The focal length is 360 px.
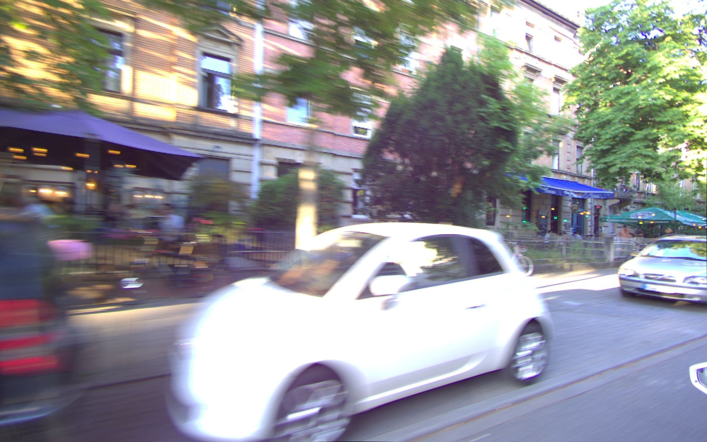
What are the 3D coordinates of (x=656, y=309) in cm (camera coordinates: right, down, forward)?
(563, 155, 679)

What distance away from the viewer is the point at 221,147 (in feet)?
44.4

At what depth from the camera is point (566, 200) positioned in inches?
1002

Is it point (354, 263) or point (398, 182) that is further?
point (398, 182)

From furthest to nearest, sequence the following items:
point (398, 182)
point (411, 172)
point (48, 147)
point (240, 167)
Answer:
point (240, 167) > point (411, 172) > point (398, 182) > point (48, 147)

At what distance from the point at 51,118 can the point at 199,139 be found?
237 inches

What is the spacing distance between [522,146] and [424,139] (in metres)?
4.22

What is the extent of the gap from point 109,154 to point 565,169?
26363 millimetres

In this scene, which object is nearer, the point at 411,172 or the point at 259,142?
the point at 411,172

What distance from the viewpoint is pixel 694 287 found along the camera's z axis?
702 cm

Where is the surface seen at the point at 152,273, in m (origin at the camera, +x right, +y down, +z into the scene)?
(-3.63, 0.86, 6.47)

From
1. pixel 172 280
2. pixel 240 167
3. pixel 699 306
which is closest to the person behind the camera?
pixel 172 280

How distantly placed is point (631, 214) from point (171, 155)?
24652mm

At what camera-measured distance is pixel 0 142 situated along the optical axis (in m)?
8.98

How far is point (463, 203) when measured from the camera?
10511 millimetres

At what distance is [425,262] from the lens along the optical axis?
14.8 ft

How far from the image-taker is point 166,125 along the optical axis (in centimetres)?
1250

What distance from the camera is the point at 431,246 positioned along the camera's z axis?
14.4 feet

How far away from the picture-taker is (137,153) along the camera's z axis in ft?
34.0

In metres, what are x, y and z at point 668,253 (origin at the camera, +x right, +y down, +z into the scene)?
(6.87, 0.63, 7.98)

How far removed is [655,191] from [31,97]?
40320 mm

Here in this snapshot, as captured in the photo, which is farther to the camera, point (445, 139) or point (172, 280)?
point (445, 139)

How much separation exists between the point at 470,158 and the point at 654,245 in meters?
5.21
